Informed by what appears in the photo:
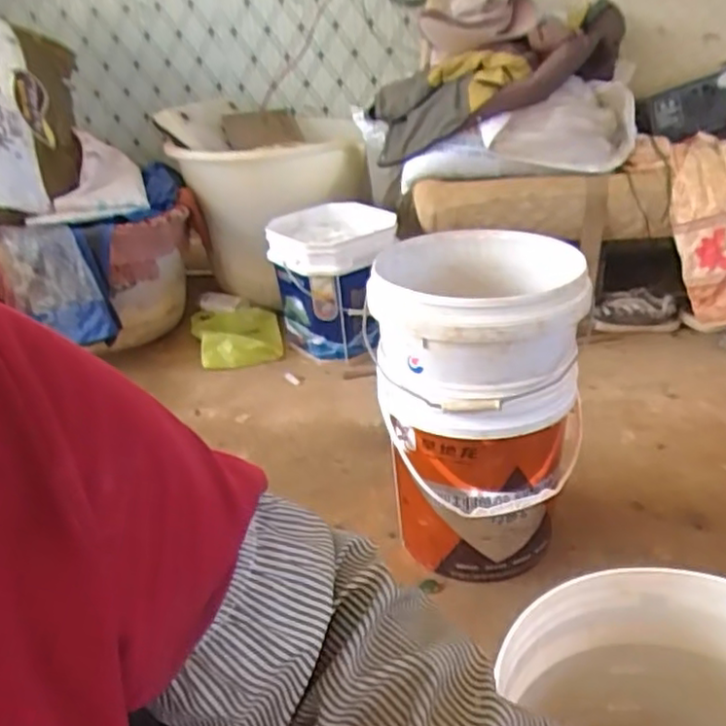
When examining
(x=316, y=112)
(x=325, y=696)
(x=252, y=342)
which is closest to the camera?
(x=325, y=696)

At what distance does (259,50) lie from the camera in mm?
2101

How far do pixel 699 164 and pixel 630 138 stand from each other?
16.4 cm

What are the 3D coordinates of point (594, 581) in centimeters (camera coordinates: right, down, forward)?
(21.6, 20.4, 64.3)

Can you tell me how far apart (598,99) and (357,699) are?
1.545 m

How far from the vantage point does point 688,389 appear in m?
1.562

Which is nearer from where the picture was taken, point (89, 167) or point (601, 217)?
point (601, 217)

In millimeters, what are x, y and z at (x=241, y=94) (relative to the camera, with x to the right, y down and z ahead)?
(-384, -849, 2180)

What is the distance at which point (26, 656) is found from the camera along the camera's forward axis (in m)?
0.206

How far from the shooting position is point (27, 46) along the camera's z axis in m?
1.729

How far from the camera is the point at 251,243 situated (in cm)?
183.3

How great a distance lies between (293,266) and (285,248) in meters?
0.046

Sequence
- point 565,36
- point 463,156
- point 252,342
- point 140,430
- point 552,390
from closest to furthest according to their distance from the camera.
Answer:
point 140,430
point 552,390
point 565,36
point 463,156
point 252,342

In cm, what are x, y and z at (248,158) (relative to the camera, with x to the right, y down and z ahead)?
(-27.5, -49.2, 165.5)

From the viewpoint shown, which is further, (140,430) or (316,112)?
(316,112)

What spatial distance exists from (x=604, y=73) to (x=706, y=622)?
1.340 metres

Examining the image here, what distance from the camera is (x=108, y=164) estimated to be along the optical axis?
5.709 feet

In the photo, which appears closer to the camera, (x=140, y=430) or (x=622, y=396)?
(x=140, y=430)

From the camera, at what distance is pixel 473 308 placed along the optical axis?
86.8 centimetres

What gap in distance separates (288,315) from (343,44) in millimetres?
915

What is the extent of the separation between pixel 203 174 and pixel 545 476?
1184mm

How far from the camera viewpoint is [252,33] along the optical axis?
6.819 feet

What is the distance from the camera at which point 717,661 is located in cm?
63.9
